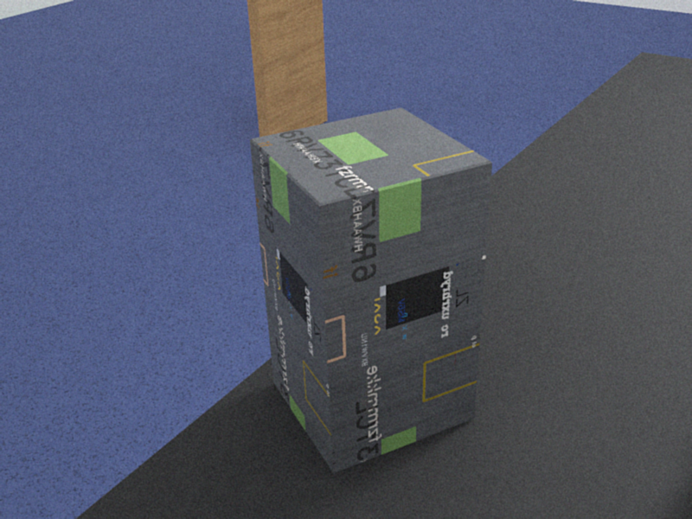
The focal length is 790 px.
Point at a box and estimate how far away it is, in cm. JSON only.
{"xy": [373, 278], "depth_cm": 31.1}
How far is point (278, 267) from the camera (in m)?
0.35
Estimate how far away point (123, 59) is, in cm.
381.0
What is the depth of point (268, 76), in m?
2.66
